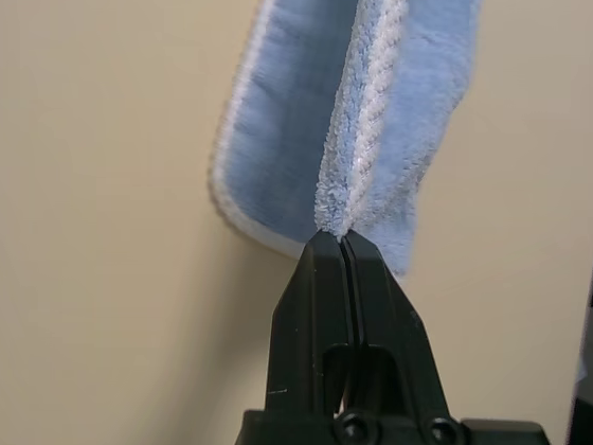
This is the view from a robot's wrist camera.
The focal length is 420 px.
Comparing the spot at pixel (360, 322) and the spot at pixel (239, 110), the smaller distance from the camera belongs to the spot at pixel (360, 322).
